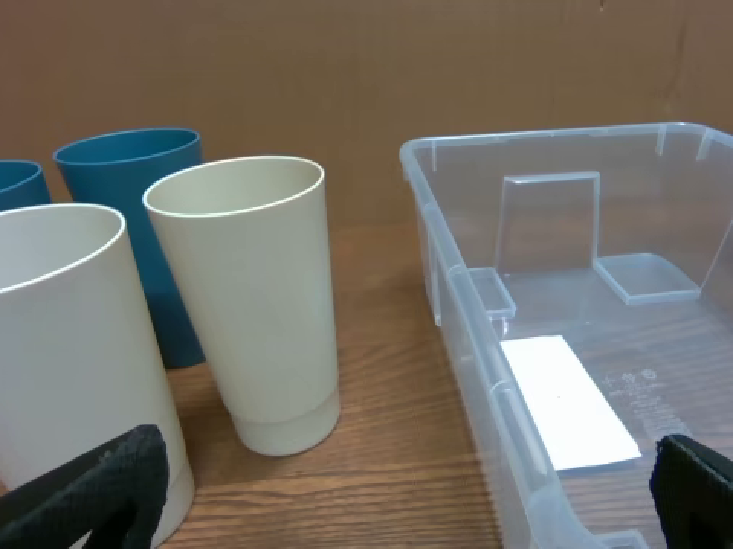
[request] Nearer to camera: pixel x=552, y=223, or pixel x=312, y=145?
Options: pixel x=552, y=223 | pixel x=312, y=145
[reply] pixel x=552, y=223
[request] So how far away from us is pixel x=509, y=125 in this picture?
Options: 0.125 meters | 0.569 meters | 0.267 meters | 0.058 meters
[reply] 0.569 meters
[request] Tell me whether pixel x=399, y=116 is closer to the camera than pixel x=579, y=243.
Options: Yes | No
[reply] No
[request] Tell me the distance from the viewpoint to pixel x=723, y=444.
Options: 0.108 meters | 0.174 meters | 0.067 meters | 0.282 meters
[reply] 0.282 meters
